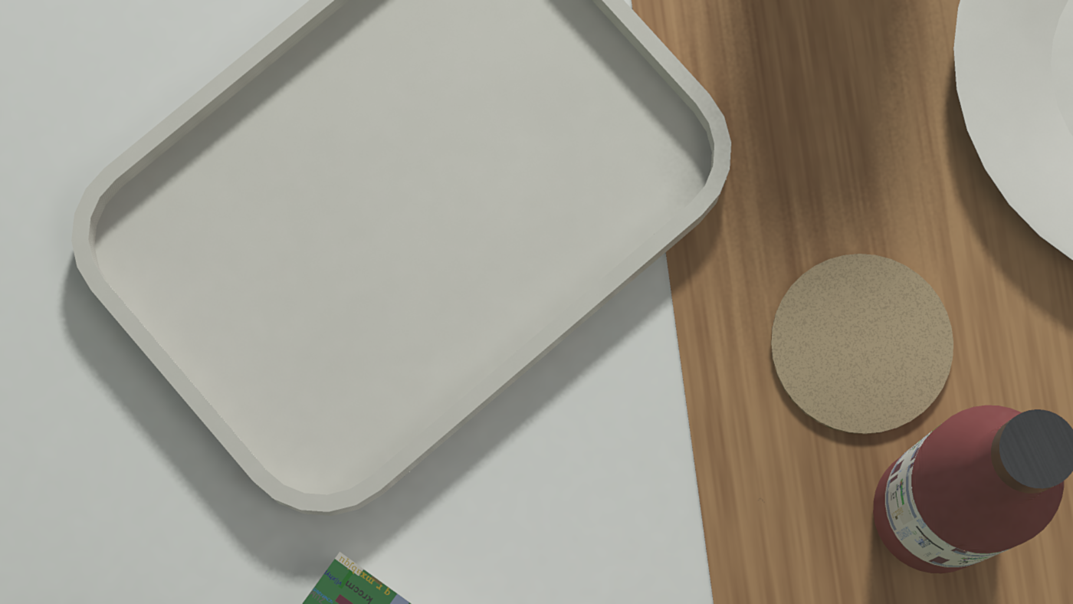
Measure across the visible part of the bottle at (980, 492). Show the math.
Actual span ≈ 5.8 cm
Opposite edges: (948, 418), (1005, 550)
Span in the image = √((1005 − 948)² + (550 − 418)²) = 144 px
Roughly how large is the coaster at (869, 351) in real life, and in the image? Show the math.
Actual span ≈ 8.6 cm
Opposite edges: (797, 279), (926, 408)
Span in the image = √((926 − 797)² + (408 − 279)²) = 182 px
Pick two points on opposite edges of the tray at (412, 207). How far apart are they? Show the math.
Actual span ≈ 20.5 cm
Opposite edges: (266, 35), (541, 358)
Span in the image = √((541 − 266)² + (358 − 35)²) = 424 px
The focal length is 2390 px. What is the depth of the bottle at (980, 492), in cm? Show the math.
Distance = focal length × actual span ÷ span in the image = 2390 × 5.8 ÷ 144 = 96.3 cm
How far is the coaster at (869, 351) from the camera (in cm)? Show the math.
Distance = focal length × actual span ÷ span in the image = 2390 × 8.6 ÷ 182 = 112.9 cm
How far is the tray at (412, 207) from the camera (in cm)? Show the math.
Distance = focal length × actual span ÷ span in the image = 2390 × 20.5 ÷ 424 = 115.6 cm
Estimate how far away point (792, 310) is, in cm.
113.9
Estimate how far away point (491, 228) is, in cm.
114.7
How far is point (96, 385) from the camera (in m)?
1.137
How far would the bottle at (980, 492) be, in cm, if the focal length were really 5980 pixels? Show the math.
Distance = focal length × actual span ÷ span in the image = 5980 × 5.8 ÷ 144 = 240.9 cm
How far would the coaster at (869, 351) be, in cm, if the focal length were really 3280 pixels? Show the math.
Distance = focal length × actual span ÷ span in the image = 3280 × 8.6 ÷ 182 = 155.0 cm
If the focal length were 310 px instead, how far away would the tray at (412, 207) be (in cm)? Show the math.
Distance = focal length × actual span ÷ span in the image = 310 × 20.5 ÷ 424 = 15.0 cm
